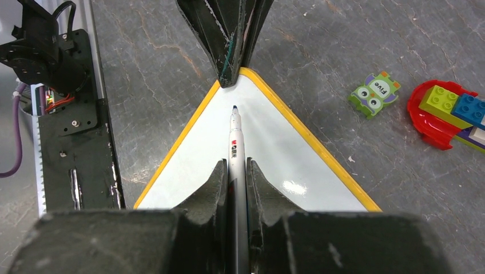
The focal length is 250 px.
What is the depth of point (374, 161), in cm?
36.8
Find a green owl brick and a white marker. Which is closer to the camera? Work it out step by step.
Green owl brick: at (375, 94), depth ≈ 37.5 cm
White marker: at (235, 146), depth ≈ 14.8 cm
Compare the depths: 14.8 < 37.5
Answer: white marker
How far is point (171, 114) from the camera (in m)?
0.409
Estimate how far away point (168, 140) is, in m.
0.398
